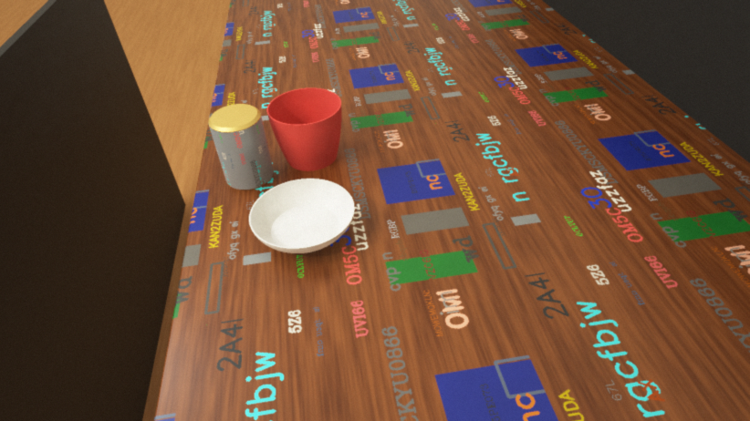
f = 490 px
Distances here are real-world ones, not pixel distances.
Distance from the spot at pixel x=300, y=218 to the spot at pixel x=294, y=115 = 20.9 cm
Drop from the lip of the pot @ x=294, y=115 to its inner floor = 8.8 cm
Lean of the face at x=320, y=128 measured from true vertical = 4°
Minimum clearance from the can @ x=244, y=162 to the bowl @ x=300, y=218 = 5.6 cm
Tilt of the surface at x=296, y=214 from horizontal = 0°
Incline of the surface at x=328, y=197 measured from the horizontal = 47°
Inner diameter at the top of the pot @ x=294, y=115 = 10.8 cm
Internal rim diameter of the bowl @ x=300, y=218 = 13.5 cm
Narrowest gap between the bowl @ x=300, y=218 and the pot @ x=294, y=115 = 5.9 cm
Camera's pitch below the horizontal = 41°
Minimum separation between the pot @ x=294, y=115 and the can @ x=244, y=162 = 1.2 cm
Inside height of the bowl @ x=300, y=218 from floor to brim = 2.9 cm
